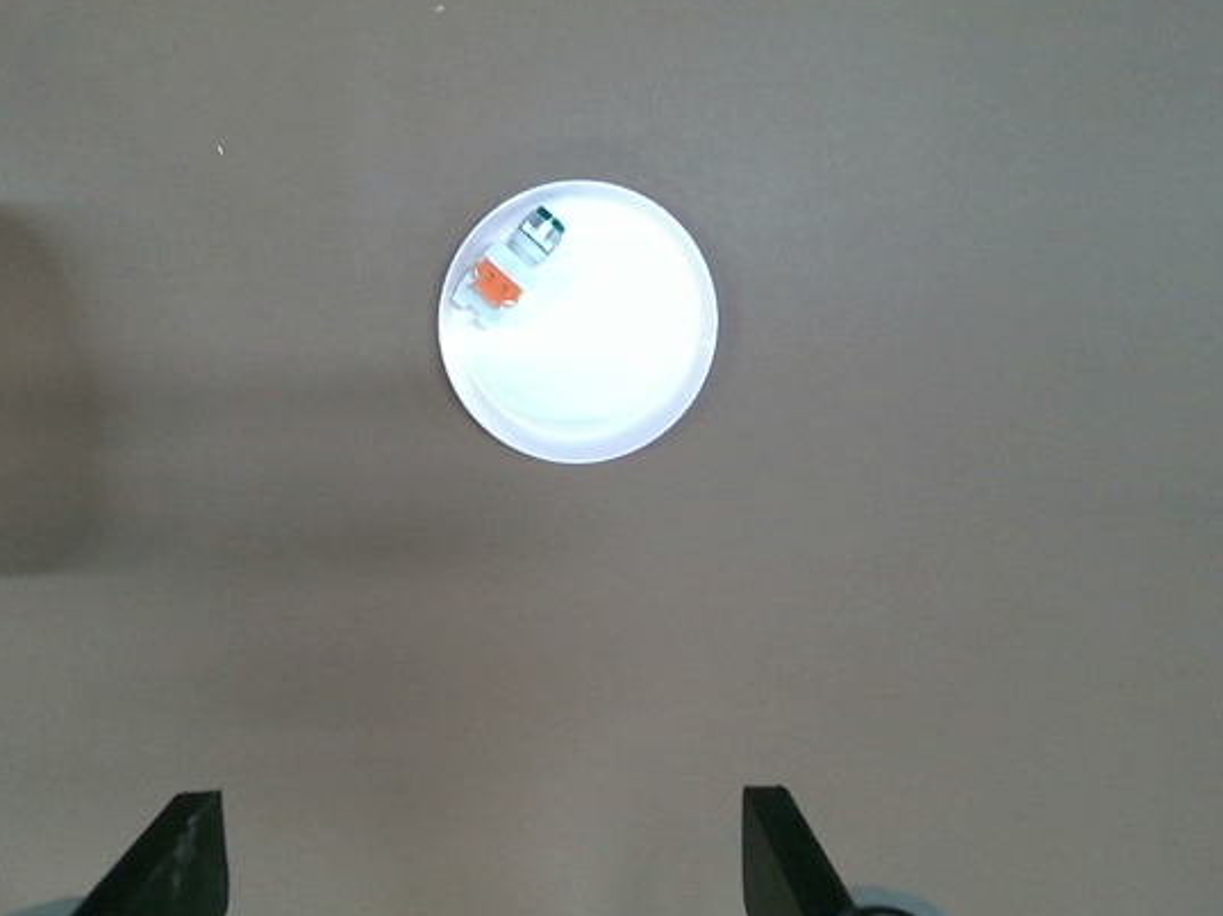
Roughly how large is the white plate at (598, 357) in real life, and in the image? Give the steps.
Real size ≈ 18.5 cm
Opposite edges: (578, 182), (578, 462)
Size in pixels = 462 - 182 = 280 px
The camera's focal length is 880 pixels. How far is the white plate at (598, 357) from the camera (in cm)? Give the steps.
Distance = focal length × real size / size in pixels = 880 × 18.5 / 280 = 58.1 cm
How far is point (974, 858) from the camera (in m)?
0.701
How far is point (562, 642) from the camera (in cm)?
65.2
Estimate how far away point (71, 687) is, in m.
0.656
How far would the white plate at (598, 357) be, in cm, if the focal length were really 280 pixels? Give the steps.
Distance = focal length × real size / size in pixels = 280 × 18.5 / 280 = 18.5 cm
